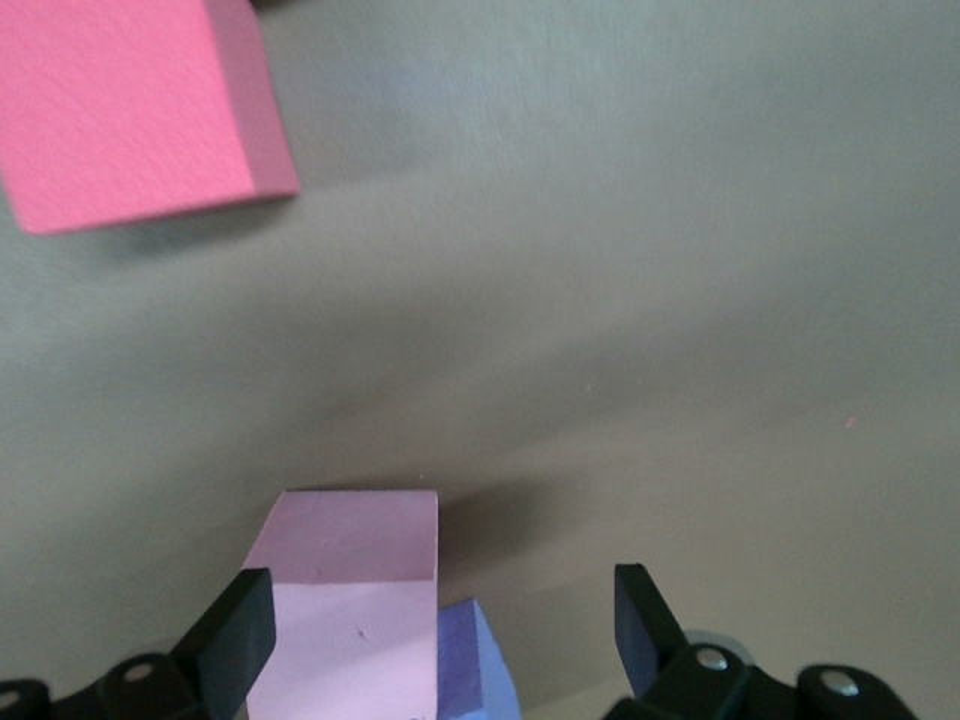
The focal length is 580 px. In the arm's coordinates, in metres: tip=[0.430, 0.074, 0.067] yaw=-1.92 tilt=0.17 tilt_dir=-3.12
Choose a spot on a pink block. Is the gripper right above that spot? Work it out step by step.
Pink block: pixel (353, 602)
Spot straight below the gripper: (443, 463)
Error right in the image: about -0.029 m
Error up in the image: about -0.019 m
Image right, in the arm's axes = (cos(yaw), sin(yaw)) = (cos(-1.92), sin(-1.92)) = (-0.342, -0.940)
Image up, in the arm's axes = (-sin(yaw), cos(yaw)) = (0.940, -0.342)
Move = error right * image right + error up * image up = -0.029 * (-0.342, -0.940) + (-0.019) * (0.940, -0.342) = (-0.008, 0.034) m
Goal = tip + move = (0.430, 0.074) + (-0.008, 0.034) = (0.422, 0.108) m
Length of the move = sqrt((-0.008)^2 + 0.034^2) = 0.035 m
Lined up (within 0.02 m)? 0.035 >= 0.02, so no
